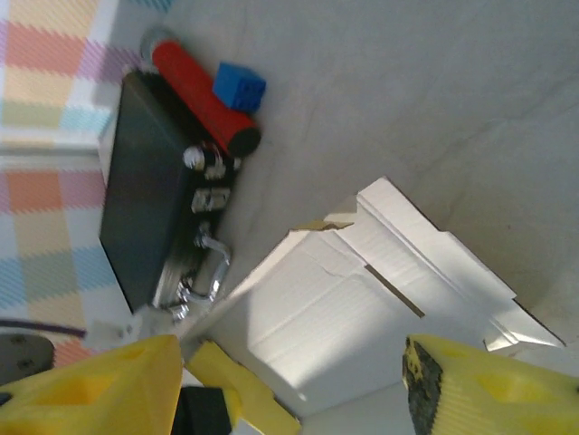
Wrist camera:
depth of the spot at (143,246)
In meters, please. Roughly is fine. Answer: 0.44 meters from the camera.
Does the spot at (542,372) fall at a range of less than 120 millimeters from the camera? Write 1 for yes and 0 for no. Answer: 1
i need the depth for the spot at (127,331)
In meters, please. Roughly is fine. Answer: Depth: 0.28 meters.
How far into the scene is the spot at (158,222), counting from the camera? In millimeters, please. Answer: Estimated at 400 millimeters.
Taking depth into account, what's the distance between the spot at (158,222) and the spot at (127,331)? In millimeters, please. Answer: approx 146 millimeters
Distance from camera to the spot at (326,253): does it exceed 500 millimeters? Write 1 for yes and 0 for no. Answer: 0
